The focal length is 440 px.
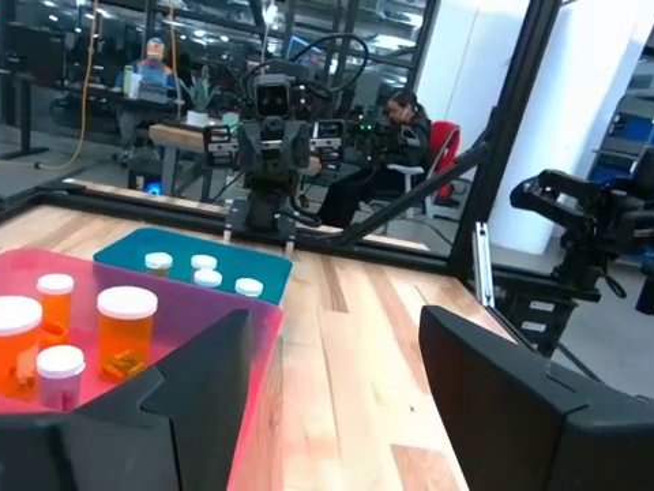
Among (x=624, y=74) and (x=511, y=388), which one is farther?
(x=624, y=74)

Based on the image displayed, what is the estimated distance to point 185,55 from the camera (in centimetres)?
337.0

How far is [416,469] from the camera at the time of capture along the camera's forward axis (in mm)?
336

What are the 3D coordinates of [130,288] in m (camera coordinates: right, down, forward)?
(-0.167, 0.036, 0.361)

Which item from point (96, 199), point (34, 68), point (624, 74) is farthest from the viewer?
point (624, 74)

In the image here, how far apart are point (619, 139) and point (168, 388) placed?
446.6 centimetres

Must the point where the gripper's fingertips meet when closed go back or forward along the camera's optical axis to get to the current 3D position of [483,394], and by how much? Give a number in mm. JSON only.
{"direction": "back", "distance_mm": 32}

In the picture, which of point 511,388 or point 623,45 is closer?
point 511,388

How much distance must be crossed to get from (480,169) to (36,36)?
350.5cm

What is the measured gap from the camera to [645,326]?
3035 mm

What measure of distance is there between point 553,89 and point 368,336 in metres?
3.560

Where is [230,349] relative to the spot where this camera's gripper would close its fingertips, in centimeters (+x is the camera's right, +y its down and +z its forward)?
(-2.0, 0.0, -2.7)

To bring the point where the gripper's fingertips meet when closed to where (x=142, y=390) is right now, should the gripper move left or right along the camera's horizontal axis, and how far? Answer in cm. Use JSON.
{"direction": "left", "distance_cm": 2.9}

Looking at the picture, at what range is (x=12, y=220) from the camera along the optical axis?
23.38 inches

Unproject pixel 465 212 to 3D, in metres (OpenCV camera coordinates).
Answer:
(0.240, -0.058, 0.796)

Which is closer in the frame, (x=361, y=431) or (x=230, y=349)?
(x=230, y=349)

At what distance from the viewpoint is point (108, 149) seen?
3464 mm

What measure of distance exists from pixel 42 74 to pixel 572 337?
392.6 cm

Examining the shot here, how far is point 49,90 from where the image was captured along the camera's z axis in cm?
332.7

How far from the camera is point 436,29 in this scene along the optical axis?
3.578 metres

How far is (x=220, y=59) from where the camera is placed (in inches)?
134.53

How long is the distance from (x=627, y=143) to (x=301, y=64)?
158.07 inches

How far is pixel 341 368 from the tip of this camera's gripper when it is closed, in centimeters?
34.6

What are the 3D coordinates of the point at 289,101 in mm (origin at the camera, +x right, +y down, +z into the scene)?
(-49, -185, 567)

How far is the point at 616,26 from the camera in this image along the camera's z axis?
3287mm

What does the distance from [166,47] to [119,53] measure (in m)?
0.387

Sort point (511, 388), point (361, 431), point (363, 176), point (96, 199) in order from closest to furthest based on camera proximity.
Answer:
point (511, 388), point (361, 431), point (96, 199), point (363, 176)
